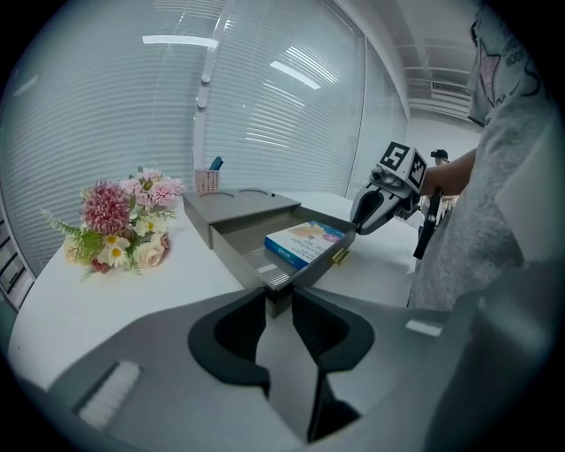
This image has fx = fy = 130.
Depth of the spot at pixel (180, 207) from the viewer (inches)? 12.7in.
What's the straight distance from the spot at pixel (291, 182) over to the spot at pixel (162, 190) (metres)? 0.609m.
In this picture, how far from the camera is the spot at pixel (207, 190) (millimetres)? 396mm.
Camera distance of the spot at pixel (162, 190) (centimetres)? 26.1cm.
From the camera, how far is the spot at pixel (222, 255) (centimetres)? 16.8cm.
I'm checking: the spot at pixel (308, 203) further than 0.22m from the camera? Yes.
